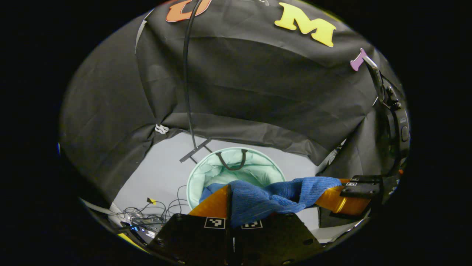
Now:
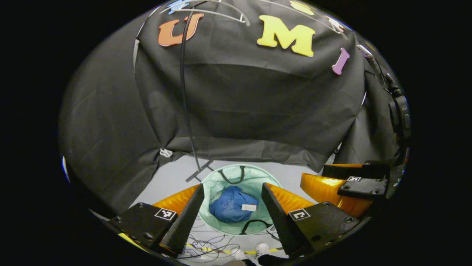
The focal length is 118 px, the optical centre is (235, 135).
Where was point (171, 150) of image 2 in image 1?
[167, 126]
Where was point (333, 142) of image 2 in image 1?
[338, 136]
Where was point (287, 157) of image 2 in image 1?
[288, 145]
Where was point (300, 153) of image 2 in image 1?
[303, 142]
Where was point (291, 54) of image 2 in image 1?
[310, 40]
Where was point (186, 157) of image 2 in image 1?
[183, 134]
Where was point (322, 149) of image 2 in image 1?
[325, 142]
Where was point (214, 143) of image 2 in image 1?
[213, 122]
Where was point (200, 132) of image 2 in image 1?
[200, 109]
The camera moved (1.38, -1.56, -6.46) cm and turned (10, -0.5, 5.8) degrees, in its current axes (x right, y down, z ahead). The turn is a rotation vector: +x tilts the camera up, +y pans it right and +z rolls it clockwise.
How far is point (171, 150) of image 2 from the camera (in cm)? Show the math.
In image 1: (167, 126)
Lens distortion: too large to triangulate
Depth: about 97.6 cm
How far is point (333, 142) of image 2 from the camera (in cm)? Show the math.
In image 1: (338, 136)
Lens distortion: too large to triangulate
Depth: about 81.1 cm
